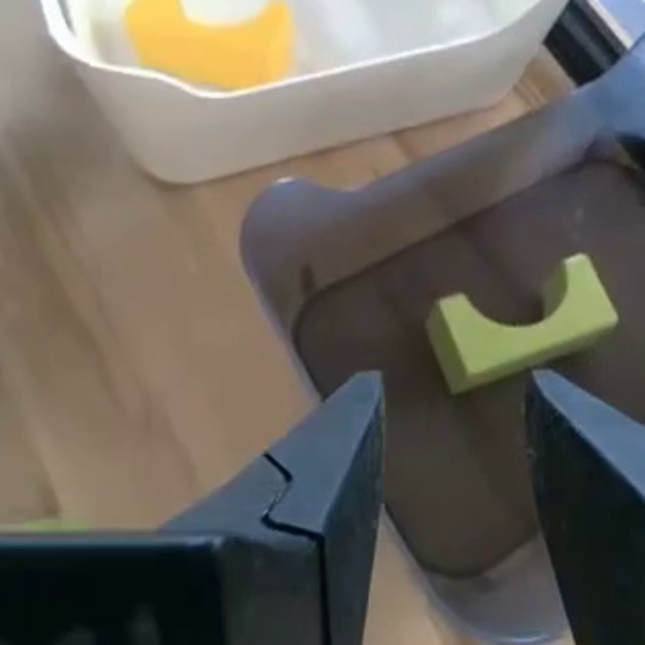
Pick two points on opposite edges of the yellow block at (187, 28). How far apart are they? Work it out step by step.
Real span ≈ 6.9 cm
Edges: (125, 11), (293, 57)
Span in the image = √((293 − 125)² + (57 − 11)²) = 174 px
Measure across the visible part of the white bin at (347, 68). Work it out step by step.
Real span ≈ 18.0 cm
Edges: (60, 49), (537, 49)
Span in the image = 537 − 60 = 477 px
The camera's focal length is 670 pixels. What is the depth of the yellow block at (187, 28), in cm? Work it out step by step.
Distance = focal length × real span / span in the image = 670 × 6.9 / 174 = 26.6 cm
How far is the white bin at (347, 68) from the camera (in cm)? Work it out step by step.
Distance = focal length × real span / span in the image = 670 × 18.0 / 477 = 25.3 cm
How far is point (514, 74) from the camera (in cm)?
29.3
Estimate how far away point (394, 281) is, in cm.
27.0
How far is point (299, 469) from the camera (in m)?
0.071
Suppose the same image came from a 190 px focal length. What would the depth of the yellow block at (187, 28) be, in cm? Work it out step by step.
Distance = focal length × real span / span in the image = 190 × 6.9 / 174 = 7.5 cm
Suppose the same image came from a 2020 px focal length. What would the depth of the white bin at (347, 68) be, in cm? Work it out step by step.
Distance = focal length × real span / span in the image = 2020 × 18.0 / 477 = 76.2 cm
